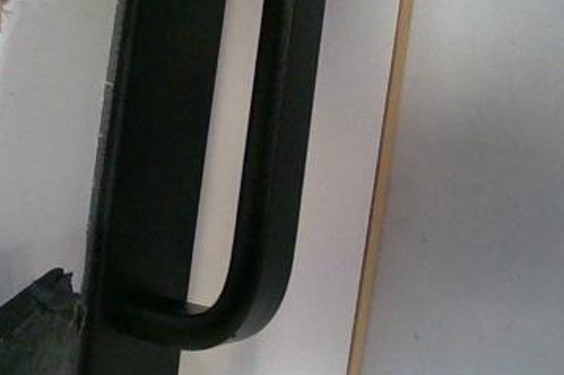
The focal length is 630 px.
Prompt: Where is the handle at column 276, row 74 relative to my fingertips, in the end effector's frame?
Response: left 0.3 inches / up 1.0 inches / forward 1.1 inches

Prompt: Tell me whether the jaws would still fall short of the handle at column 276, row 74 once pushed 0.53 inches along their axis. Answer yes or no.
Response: yes

